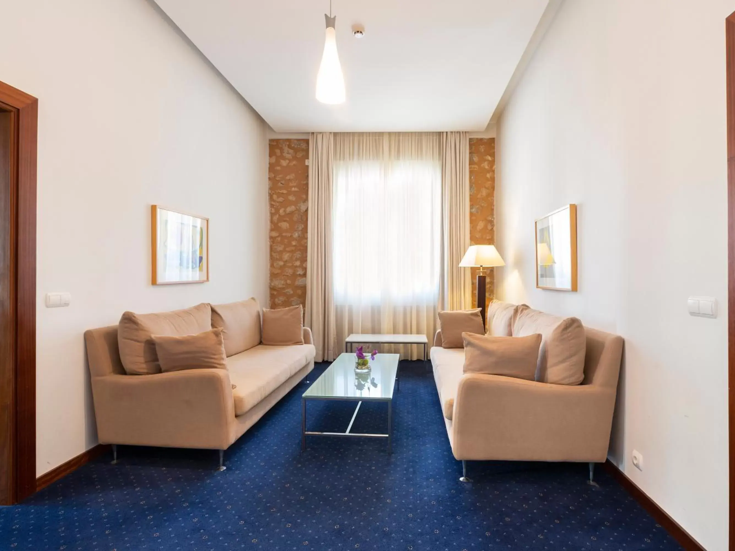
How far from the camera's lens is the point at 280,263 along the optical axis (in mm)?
5687

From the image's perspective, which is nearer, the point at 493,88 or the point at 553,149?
the point at 553,149

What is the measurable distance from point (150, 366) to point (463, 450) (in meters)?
1.94

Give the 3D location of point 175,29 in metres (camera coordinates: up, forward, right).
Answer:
(2.01, 3.50, -1.57)

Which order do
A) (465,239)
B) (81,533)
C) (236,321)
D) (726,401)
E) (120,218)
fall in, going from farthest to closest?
(465,239), (236,321), (120,218), (81,533), (726,401)

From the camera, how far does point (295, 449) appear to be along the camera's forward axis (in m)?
2.81

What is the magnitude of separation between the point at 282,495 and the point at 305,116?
401cm

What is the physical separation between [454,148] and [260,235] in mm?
2719

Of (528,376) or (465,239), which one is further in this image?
(465,239)

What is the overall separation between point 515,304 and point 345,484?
2.63 meters

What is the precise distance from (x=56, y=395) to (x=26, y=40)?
6.11ft

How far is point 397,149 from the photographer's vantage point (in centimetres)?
548

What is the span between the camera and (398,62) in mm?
3613

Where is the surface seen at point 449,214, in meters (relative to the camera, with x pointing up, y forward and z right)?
(0.77, 5.36, 1.05)

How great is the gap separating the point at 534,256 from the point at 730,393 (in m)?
2.49

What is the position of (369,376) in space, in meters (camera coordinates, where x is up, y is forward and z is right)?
(-0.78, 3.29, 0.02)

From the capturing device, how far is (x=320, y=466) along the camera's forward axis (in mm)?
2551

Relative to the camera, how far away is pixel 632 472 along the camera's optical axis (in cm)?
217

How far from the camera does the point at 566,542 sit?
5.89ft

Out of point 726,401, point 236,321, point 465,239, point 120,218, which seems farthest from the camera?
point 465,239

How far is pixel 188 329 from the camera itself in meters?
3.21

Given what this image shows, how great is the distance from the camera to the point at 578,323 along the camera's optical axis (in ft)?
7.49
